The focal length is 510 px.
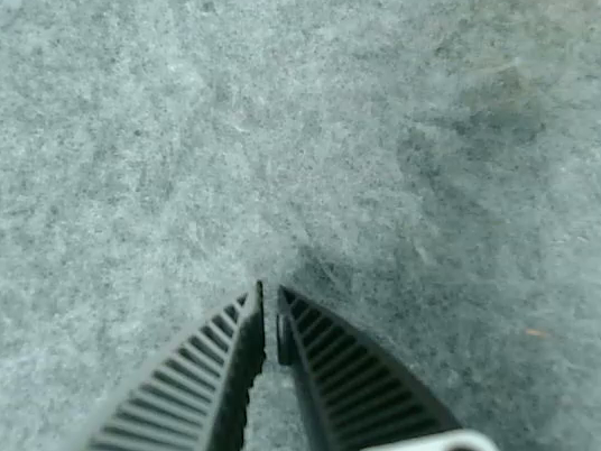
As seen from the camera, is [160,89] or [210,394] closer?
[210,394]

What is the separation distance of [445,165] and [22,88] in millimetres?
132

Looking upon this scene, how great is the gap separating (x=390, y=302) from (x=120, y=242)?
3.10 inches

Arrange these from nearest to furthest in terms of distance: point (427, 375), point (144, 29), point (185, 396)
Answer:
point (185, 396) < point (427, 375) < point (144, 29)

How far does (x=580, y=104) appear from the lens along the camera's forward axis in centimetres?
15.5

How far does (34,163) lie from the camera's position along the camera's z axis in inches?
6.08

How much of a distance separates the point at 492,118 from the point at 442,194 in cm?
3.0

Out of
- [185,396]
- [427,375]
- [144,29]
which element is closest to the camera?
[185,396]

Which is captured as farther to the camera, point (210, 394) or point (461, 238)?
point (461, 238)

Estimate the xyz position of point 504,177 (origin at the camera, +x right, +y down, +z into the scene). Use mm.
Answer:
(60, -14, 149)

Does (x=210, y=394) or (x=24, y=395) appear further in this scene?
(x=24, y=395)

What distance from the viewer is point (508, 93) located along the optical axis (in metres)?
0.157

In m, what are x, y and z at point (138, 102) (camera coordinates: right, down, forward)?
(-0.050, -0.038, 0.159)

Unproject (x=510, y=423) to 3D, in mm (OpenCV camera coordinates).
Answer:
(55, 51, 128)

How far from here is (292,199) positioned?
0.487ft

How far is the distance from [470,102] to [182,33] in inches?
3.69

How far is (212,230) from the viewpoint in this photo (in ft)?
0.482

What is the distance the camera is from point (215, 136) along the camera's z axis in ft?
0.511

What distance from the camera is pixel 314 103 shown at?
0.516 ft

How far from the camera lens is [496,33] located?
16.3 centimetres

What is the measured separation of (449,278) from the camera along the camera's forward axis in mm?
139

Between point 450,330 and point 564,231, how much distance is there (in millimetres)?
45
